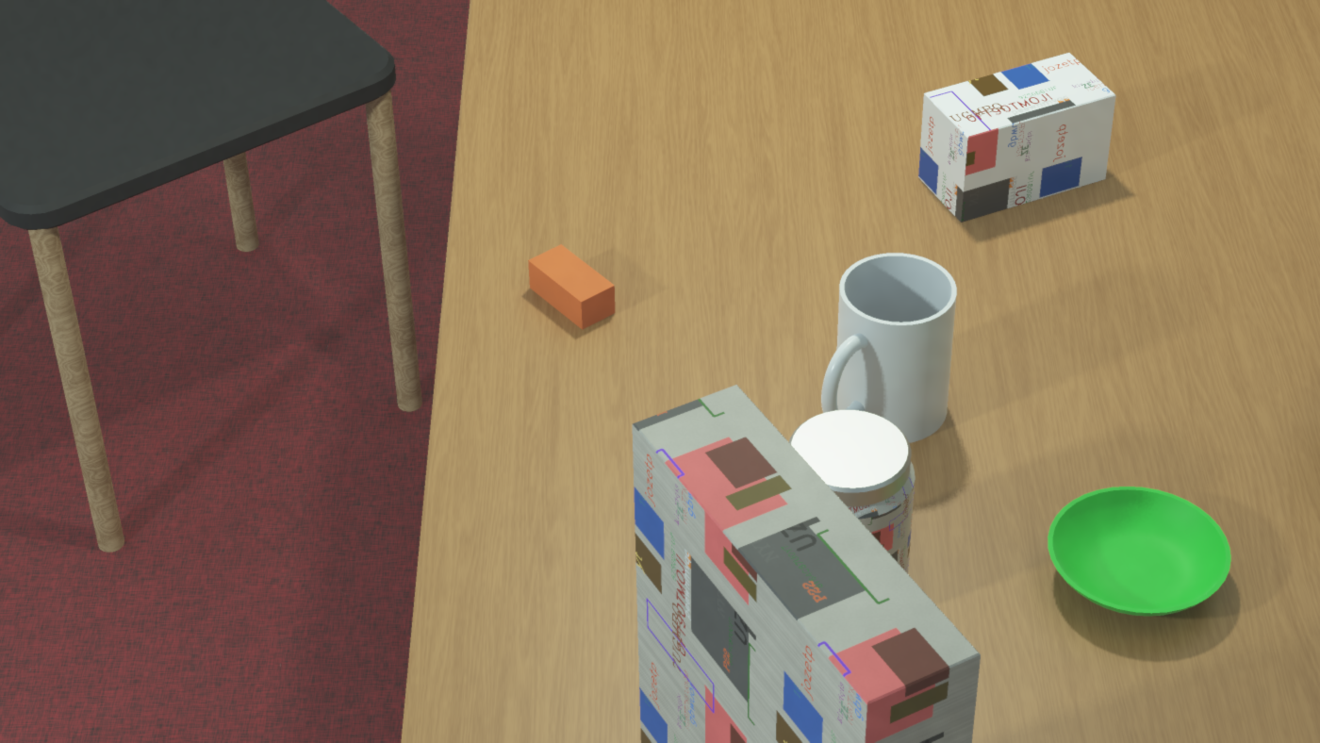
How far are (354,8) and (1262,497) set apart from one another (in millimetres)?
2180

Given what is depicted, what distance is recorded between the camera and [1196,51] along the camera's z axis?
1.957m

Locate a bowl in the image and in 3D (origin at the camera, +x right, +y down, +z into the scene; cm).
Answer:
[1139,551], at (29.5, 11.1, 152.2)

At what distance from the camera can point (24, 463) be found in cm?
277.1

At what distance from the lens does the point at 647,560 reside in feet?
3.876

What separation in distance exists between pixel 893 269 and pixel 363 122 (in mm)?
1783

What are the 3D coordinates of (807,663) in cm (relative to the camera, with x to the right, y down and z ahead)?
(6.2, 12.4, 104.6)

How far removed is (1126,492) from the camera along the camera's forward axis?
1.537 metres

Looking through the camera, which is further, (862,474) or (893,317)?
(893,317)

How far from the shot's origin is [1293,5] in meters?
2.008

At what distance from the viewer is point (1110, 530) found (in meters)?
1.534

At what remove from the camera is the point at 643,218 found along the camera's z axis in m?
1.798

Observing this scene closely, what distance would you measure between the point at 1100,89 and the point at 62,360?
1.175 meters

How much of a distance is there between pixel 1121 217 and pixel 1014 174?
0.280 ft

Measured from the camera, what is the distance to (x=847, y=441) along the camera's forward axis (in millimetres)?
1438

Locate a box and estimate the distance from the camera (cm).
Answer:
(1015, 136), 175.9 cm

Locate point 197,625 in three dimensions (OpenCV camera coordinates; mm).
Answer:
(-482, 265, 2574)

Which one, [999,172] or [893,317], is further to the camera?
[999,172]

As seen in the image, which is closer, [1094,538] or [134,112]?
[1094,538]
